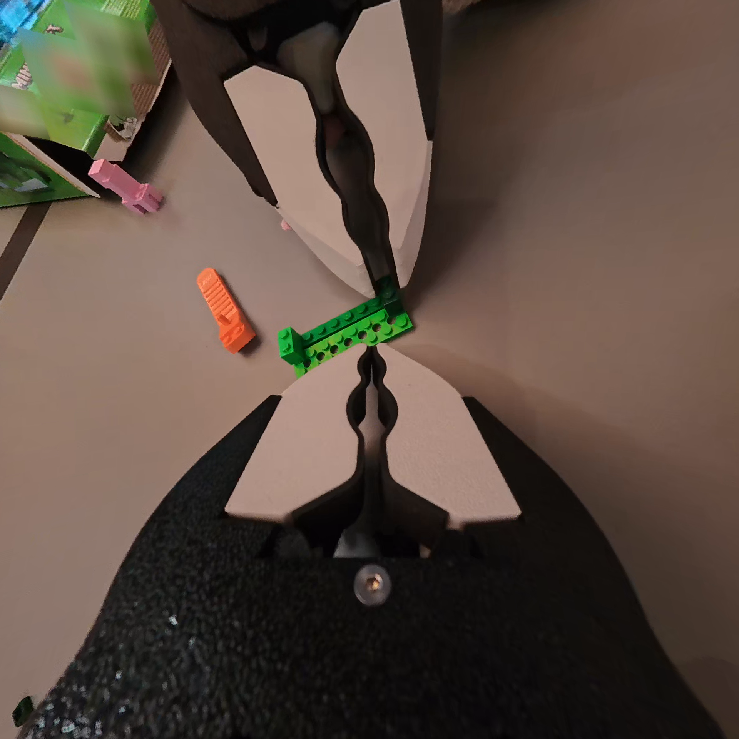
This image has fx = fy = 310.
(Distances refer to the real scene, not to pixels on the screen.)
The Euclidean distance from the spot at (732, 104) to the spot at (3, 709) measures 45 cm.
The depth of the spot at (474, 281) is 15 cm.
Judging by eye, the spot at (511, 25) is 19 cm from the camera.
